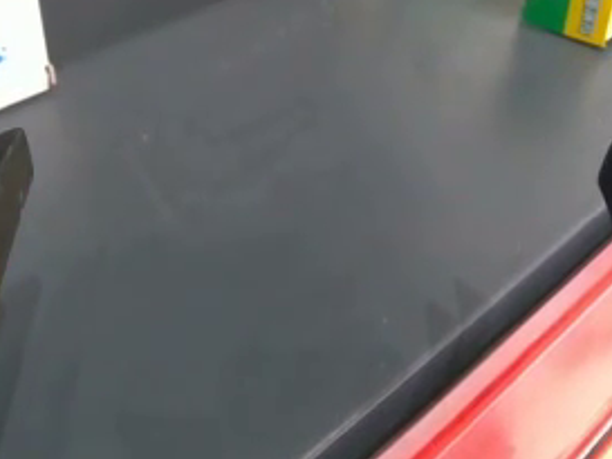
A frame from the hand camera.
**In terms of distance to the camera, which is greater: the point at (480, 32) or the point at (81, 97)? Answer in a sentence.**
Of the point at (480, 32) and the point at (81, 97), the one with the larger depth is the point at (480, 32).

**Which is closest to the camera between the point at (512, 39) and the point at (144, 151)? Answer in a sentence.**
From the camera's viewpoint, the closer of the point at (512, 39) and the point at (144, 151) is the point at (144, 151).

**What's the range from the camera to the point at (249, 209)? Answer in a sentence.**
The estimated depth of the point at (249, 209) from the camera is 21.7 cm.

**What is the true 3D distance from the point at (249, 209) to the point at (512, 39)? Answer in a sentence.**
The 3D distance between the point at (249, 209) and the point at (512, 39) comes to 13.5 cm.

